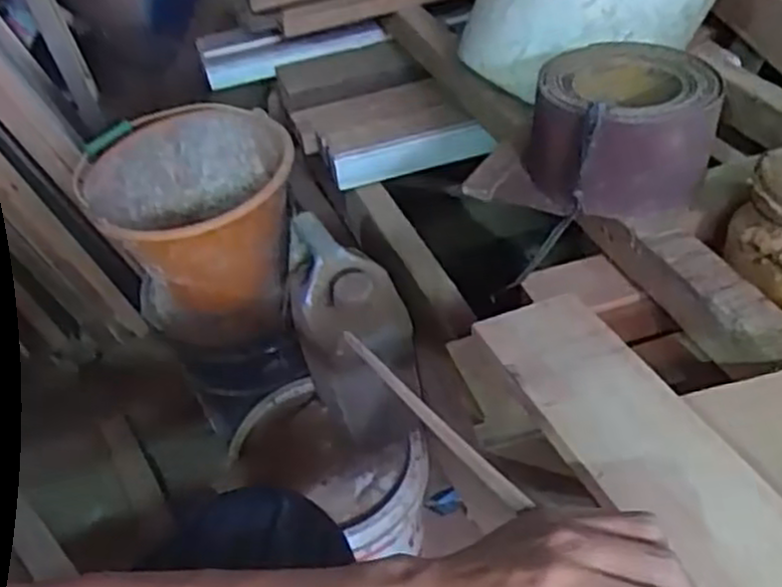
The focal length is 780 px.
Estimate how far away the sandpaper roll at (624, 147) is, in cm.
80.7
